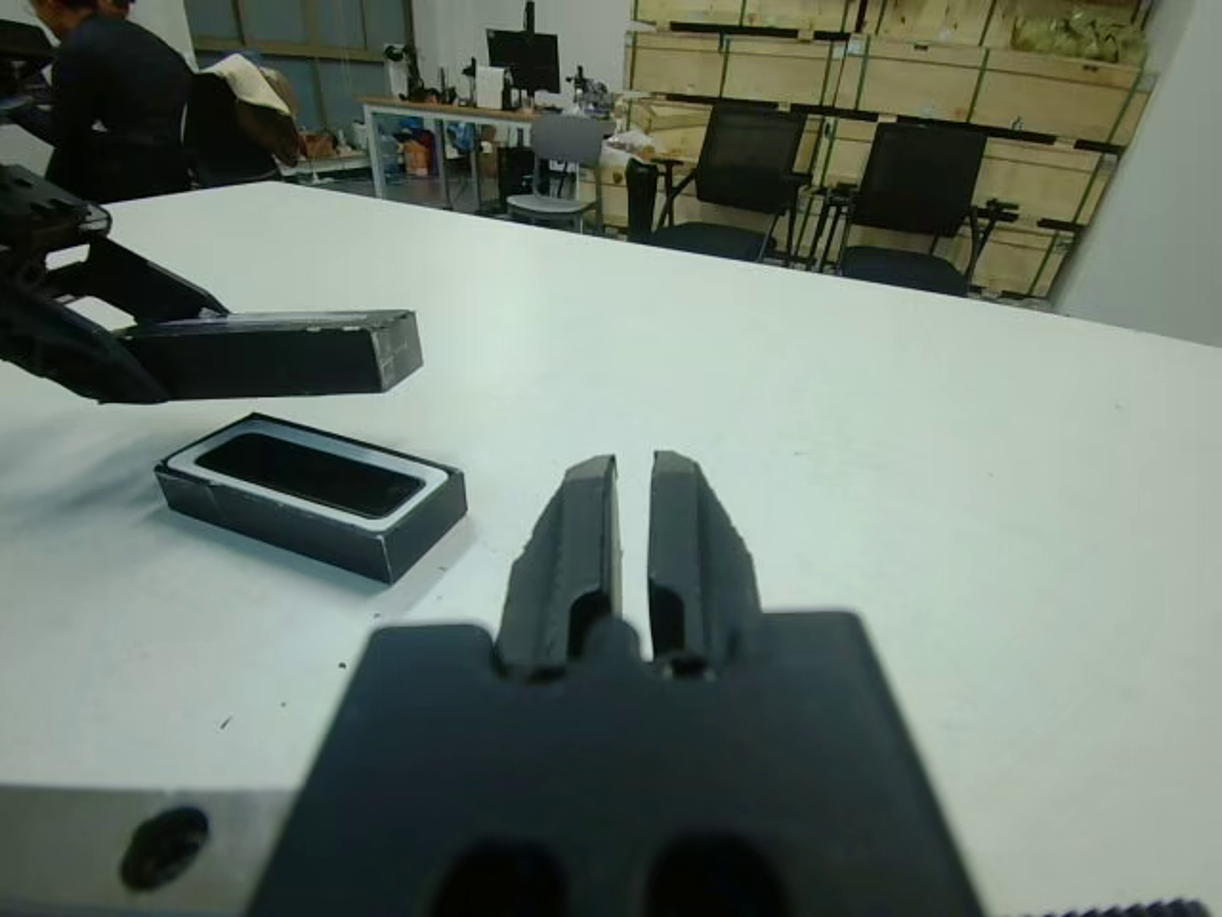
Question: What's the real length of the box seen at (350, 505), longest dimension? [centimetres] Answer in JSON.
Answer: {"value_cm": 11.0}

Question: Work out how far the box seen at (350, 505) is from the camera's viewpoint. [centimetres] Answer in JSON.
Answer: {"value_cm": 21.0}

